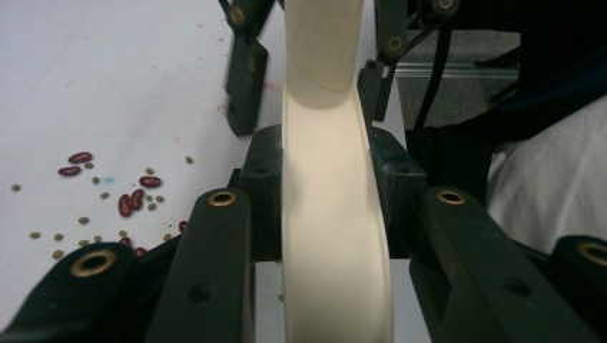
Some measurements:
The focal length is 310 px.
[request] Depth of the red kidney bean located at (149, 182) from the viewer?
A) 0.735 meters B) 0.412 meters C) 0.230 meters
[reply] C
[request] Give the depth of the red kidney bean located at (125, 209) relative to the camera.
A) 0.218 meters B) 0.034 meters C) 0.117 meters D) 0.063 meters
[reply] A
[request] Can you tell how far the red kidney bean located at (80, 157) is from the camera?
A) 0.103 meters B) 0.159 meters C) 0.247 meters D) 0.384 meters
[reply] C
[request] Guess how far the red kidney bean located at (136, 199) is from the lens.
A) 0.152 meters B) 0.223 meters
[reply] B
